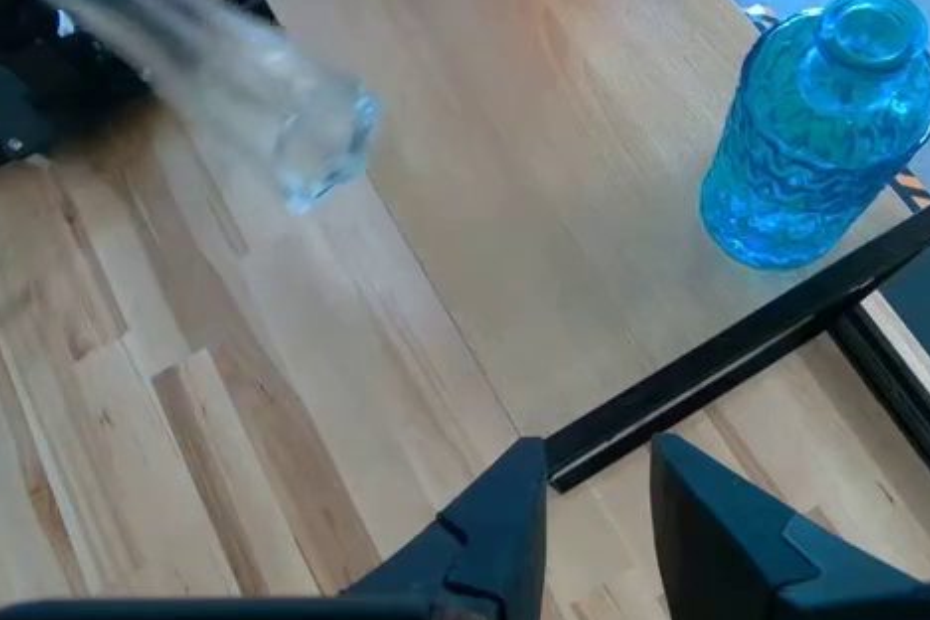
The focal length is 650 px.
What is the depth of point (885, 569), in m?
0.064
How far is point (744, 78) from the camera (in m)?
0.216
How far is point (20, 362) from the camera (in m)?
0.455
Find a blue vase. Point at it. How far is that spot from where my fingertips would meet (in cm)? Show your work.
Where the fingertips would meet: pixel (599, 464), depth ≈ 10.9 cm
Blue vase: pixel (835, 102), depth ≈ 19.1 cm
Forward = object depth − fingertip depth = 19.1 − 10.9 = 8.2 cm
Right of the fingertips ≈ 7.8 cm
Down from the fingertips ≈ -9.3 cm
Total distance = √(forward² + right² + down²) = √(8.2² + 7.8² + (-9.3)²) = 14.6 cm
